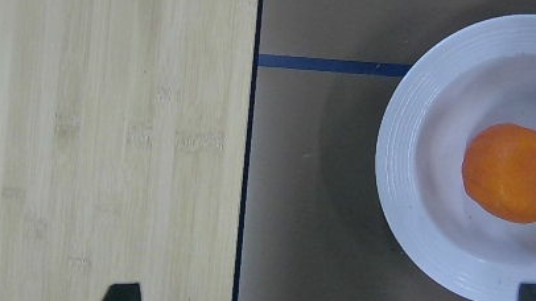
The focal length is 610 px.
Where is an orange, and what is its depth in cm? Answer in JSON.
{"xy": [516, 172], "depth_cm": 43.8}
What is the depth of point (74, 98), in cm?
48.3
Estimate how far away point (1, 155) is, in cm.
48.6
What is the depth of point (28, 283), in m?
0.490
